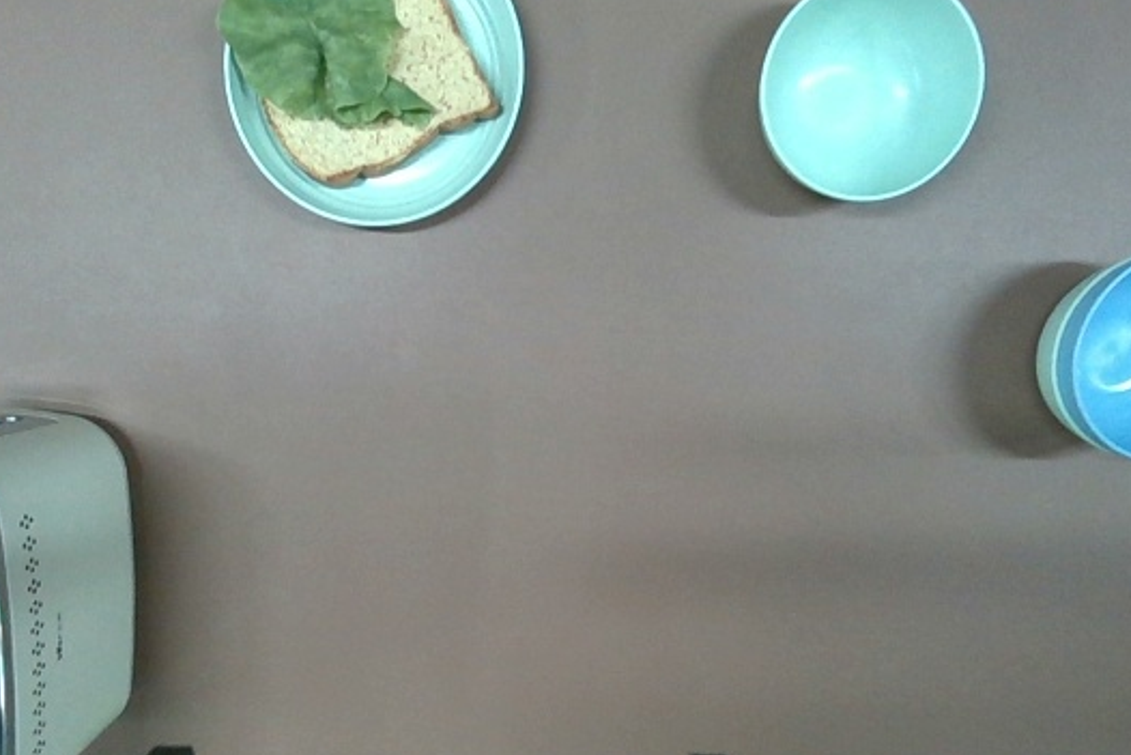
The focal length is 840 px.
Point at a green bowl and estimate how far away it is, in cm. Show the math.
Pixel: (871, 78)
Endpoints: (760, 84), (983, 84)
Size in the image = 983 - 760 = 223 px
Physical size ≈ 13.3 cm
Depth = focal length · physical size / size in the image = 840 · 13.3 / 223 = 50.1 cm
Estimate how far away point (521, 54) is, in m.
0.54
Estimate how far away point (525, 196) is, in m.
0.58
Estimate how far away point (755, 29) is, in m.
0.55
